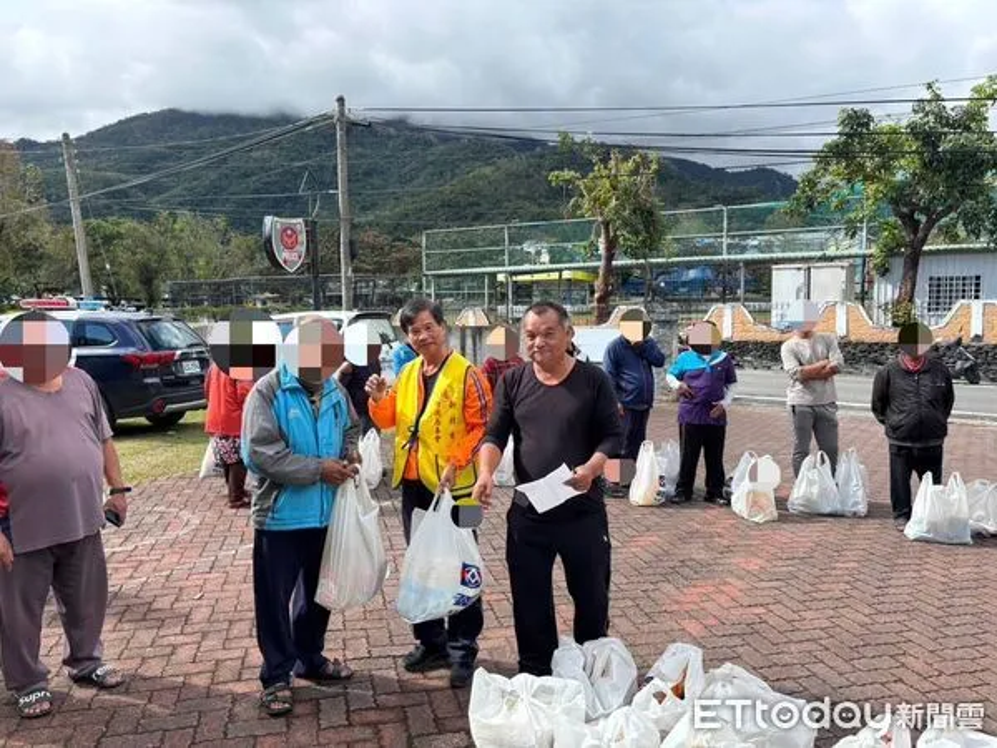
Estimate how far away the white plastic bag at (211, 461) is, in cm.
758.4
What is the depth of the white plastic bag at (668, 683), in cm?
293.8
